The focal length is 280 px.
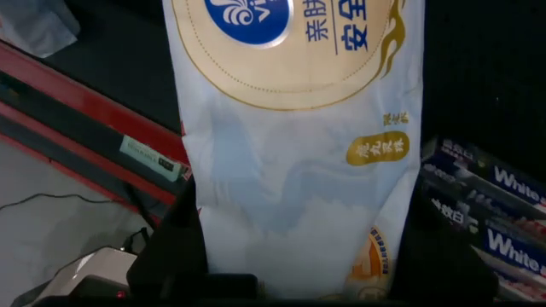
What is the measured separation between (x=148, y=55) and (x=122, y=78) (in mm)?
46

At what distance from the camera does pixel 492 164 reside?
317 mm

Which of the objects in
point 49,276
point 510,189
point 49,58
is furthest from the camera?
point 49,276

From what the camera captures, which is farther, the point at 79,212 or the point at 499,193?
the point at 79,212

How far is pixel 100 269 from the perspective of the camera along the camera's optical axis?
0.873 metres

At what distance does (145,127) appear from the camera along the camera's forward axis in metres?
0.364

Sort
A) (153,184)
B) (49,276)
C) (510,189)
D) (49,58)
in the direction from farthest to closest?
1. (49,276)
2. (153,184)
3. (49,58)
4. (510,189)

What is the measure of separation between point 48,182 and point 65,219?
180 mm

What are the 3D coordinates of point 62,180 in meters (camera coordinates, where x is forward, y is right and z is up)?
(1.167, -0.844, -0.115)

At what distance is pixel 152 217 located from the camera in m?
1.087

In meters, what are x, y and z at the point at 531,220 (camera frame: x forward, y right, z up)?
(0.301, 0.280, -0.073)

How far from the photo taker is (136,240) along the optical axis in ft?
3.543

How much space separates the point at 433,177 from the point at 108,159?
735 millimetres

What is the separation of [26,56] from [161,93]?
0.195 m

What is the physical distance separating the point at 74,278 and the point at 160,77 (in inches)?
31.85

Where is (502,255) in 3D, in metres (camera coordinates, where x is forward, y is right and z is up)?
(0.269, 0.223, -0.099)

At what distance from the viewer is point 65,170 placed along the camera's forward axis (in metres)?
1.163

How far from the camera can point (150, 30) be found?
40.1cm

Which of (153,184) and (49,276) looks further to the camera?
(49,276)

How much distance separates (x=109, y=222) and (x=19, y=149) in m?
0.486

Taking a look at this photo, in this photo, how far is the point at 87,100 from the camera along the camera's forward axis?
0.383 meters

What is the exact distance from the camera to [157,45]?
15.47 inches

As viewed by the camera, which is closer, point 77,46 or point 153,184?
point 77,46
